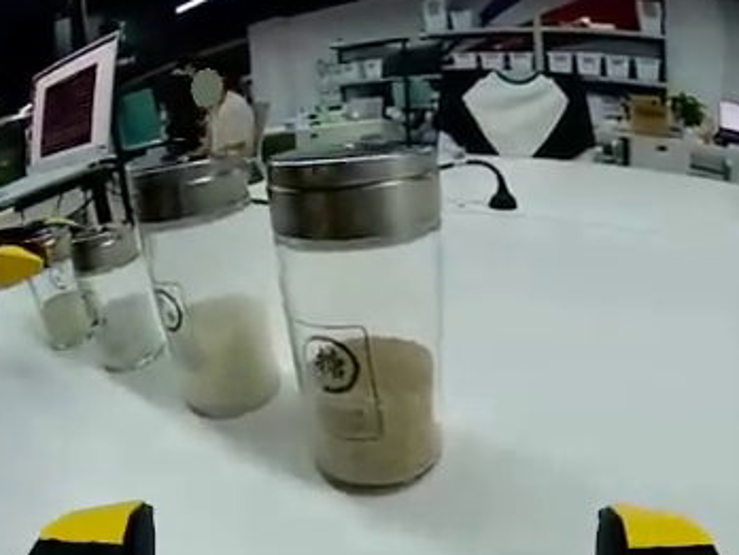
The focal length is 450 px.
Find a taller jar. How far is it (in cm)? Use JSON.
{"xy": [353, 213], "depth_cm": 11.7}
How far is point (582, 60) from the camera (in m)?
3.823
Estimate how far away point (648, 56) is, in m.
3.460
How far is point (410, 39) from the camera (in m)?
4.677
